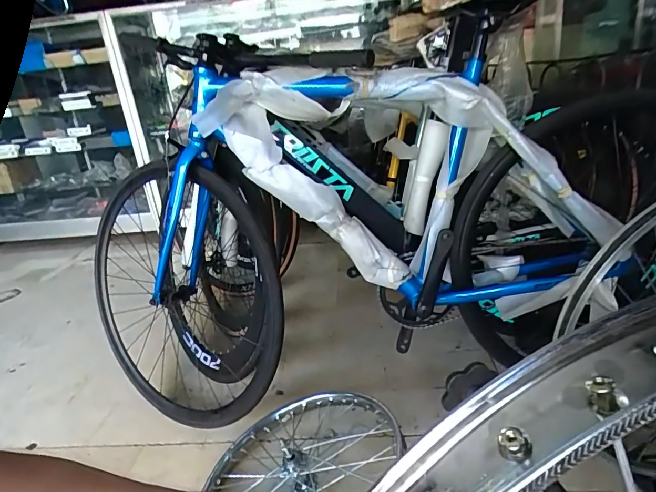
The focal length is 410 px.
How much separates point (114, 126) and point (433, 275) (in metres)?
2.10

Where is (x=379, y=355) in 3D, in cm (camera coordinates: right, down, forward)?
(15.0, 31.7, 119.9)

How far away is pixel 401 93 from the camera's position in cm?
81.8

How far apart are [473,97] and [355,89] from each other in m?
0.23

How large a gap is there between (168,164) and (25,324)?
4.161 feet

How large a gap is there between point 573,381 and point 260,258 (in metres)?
0.75

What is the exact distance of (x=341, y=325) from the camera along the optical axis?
1.45m

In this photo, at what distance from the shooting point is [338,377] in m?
1.19

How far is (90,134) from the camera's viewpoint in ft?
7.99

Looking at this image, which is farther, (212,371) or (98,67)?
(98,67)

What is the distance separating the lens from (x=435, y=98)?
2.745ft

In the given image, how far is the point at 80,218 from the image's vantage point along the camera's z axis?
2325 millimetres

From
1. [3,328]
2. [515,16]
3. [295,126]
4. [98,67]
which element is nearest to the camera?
[515,16]

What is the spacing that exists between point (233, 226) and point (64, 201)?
1.91 meters

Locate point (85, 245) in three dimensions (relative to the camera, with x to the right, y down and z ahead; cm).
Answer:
(-134.2, -0.4, 229.1)

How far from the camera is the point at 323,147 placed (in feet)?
4.17

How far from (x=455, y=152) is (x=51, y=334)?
1549mm

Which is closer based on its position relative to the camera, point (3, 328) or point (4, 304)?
point (3, 328)

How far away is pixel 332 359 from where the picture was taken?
1253 mm

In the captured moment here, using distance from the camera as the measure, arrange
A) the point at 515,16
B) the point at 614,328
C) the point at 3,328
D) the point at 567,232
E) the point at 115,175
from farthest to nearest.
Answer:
the point at 115,175 > the point at 3,328 > the point at 567,232 > the point at 515,16 > the point at 614,328

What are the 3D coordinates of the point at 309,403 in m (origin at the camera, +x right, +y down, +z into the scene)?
(-0.043, 0.376, 0.985)

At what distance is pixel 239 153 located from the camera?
883mm

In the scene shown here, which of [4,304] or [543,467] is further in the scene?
[4,304]
